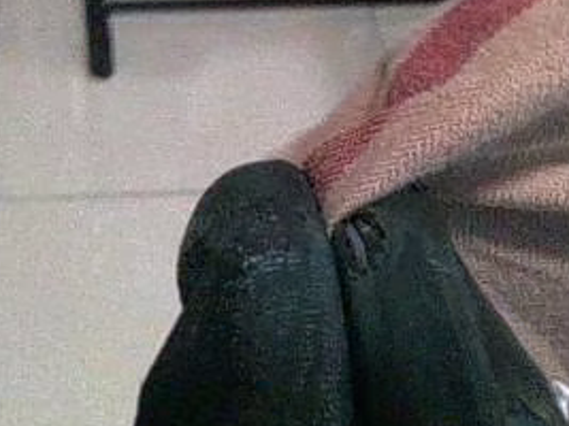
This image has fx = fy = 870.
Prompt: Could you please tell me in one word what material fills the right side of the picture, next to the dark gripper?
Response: Fabric

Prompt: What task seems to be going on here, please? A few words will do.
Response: Gripping a piece of cloth

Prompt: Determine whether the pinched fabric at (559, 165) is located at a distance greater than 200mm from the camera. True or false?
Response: False.

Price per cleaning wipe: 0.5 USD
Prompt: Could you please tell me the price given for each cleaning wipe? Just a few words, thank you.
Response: 0.5 USD per wipe

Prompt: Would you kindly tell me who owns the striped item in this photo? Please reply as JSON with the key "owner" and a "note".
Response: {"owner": null, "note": "The photo can't show who owns it, so I can't tell."}

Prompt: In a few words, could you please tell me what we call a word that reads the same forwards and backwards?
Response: It's called a palindrome

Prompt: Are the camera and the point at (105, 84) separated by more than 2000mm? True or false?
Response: False.

